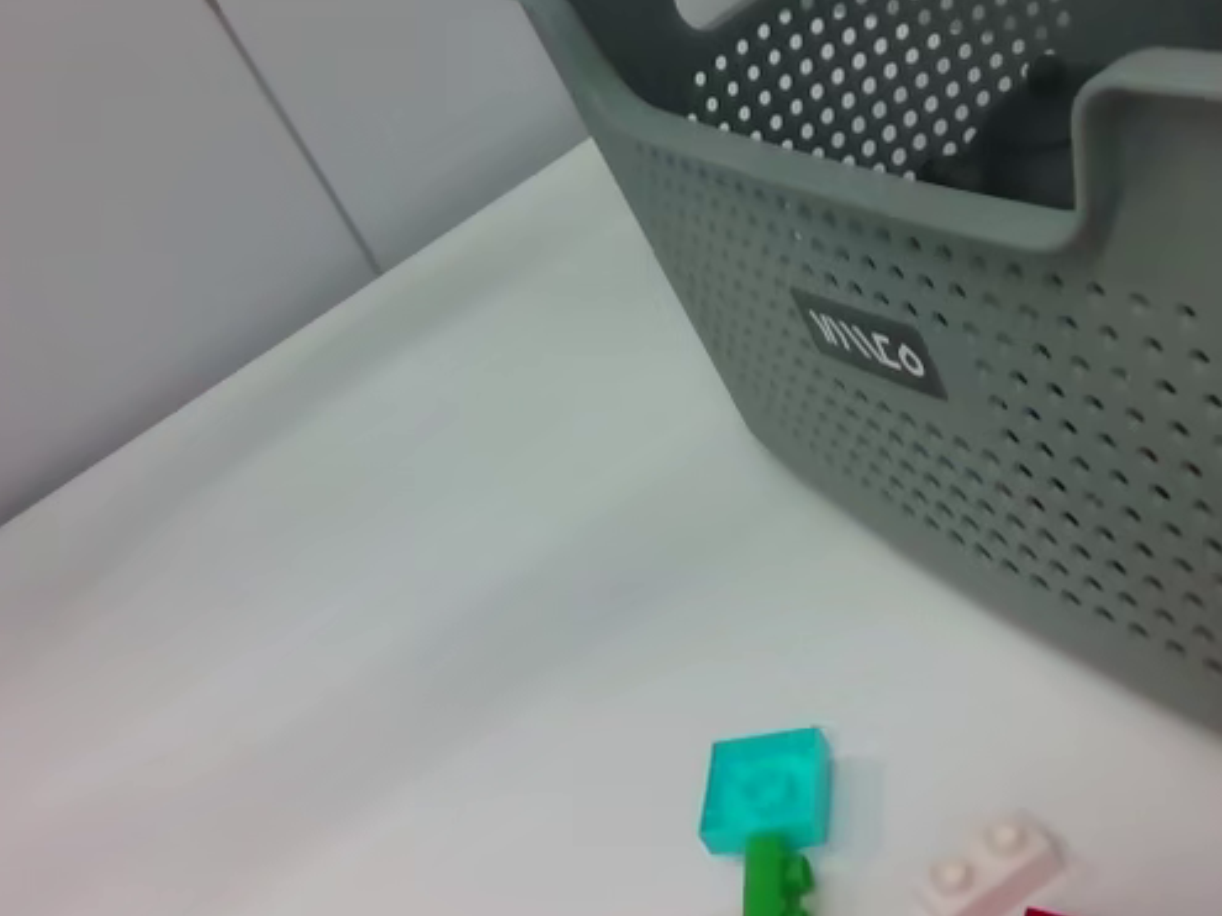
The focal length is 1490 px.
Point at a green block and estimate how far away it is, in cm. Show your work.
Pixel: (776, 904)
Endpoints: (744, 898), (806, 898)
Size in the image = 806 - 744 = 62 px
Physical size ~ 1.5 cm
Distance = focal length * physical size / size in the image = 1490 * 1.5 / 62 = 36.0 cm
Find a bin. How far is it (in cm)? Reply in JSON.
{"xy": [1018, 349], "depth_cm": 31.3}
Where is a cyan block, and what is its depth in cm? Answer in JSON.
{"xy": [768, 793], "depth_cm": 39.8}
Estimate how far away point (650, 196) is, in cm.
44.9
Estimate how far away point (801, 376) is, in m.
0.43
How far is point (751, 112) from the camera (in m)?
0.54
